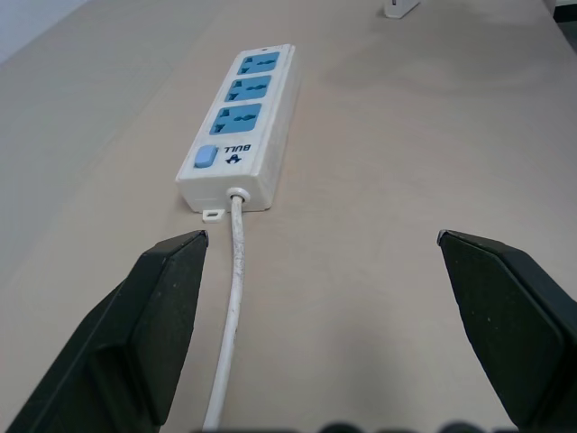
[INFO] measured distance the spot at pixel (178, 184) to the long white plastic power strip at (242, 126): 5.8 centimeters
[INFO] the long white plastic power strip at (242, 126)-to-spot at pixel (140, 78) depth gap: 17.7 centimeters
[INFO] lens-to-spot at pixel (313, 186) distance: 24.1 centimeters
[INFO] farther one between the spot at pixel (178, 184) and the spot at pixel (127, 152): the spot at pixel (127, 152)
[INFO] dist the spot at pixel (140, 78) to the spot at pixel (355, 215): 33.9 centimeters
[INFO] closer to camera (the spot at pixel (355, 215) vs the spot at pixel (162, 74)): the spot at pixel (355, 215)
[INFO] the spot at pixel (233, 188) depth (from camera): 22.0 centimeters
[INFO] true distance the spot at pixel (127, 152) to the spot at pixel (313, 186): 18.5 centimeters
